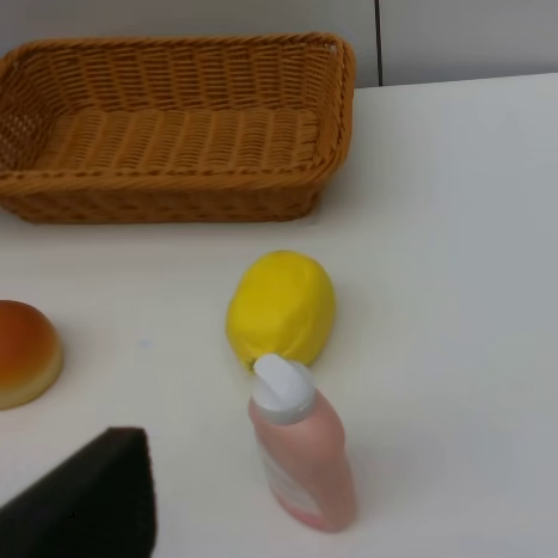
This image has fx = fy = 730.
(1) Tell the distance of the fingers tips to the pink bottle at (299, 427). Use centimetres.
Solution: 22 cm
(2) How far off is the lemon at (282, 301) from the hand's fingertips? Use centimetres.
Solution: 33 cm
